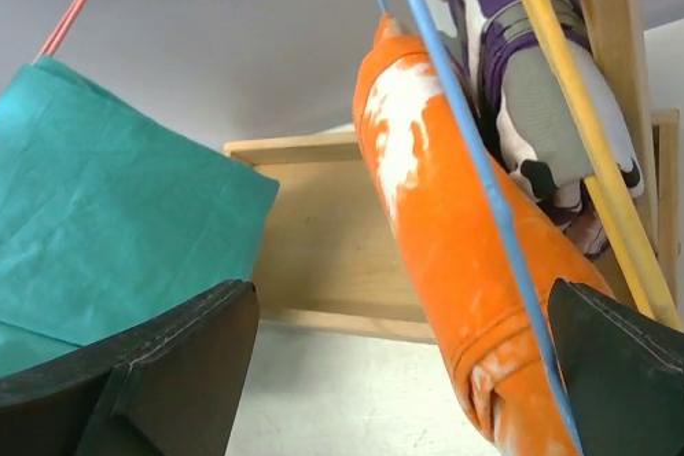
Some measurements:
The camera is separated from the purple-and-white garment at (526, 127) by 22 cm.
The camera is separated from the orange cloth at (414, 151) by 23 cm.
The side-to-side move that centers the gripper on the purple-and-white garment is 5 cm right.
